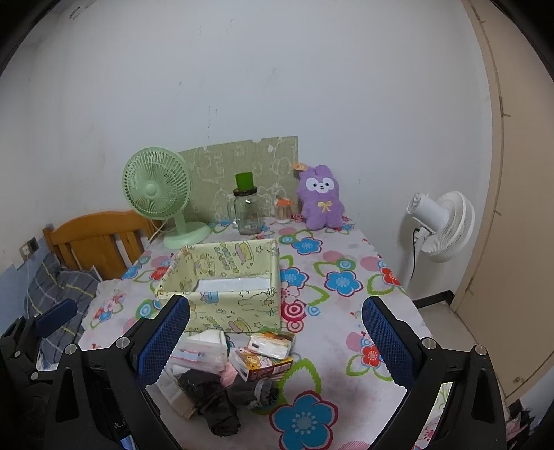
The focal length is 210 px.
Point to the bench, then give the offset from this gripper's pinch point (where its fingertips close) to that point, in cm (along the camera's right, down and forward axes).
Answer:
(346, 249), offset (18.3, -0.5, 40.0)

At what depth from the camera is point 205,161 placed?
2.238 feet

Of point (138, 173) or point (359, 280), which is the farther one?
point (138, 173)

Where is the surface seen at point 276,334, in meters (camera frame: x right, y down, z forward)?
(0.002, 0.133, 0.272)

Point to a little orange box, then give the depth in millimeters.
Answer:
(267, 369), 227 millimeters

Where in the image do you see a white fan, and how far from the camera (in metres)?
[440,225], 0.597 metres

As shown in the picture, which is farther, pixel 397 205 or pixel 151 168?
pixel 397 205

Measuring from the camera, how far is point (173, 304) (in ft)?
0.309

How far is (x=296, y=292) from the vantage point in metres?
0.410

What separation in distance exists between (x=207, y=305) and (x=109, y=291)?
557mm

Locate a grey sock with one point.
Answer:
(253, 389)

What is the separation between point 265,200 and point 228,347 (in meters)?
0.549

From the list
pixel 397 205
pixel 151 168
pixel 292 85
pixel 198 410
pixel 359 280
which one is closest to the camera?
pixel 198 410

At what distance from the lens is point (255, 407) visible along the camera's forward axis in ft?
0.645

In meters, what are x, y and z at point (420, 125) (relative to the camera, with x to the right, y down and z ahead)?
(0.579, -0.447, 0.616)

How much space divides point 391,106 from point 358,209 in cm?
43.3

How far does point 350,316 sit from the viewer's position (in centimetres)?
33.8

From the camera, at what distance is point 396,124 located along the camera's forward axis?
2.043 ft

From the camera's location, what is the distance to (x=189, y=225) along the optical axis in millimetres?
720

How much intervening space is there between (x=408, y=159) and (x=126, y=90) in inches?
44.59

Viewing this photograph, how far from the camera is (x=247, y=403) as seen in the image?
19.9 centimetres
